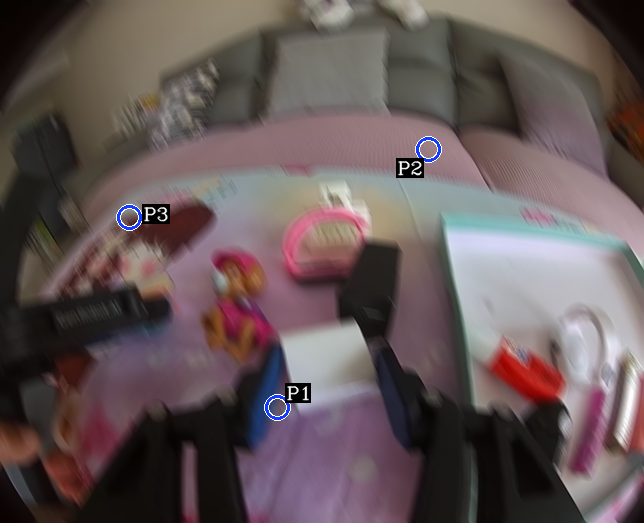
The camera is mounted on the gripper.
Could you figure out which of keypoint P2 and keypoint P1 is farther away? keypoint P2
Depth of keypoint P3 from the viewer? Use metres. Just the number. 0.312
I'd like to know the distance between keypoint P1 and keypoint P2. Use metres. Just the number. 0.450
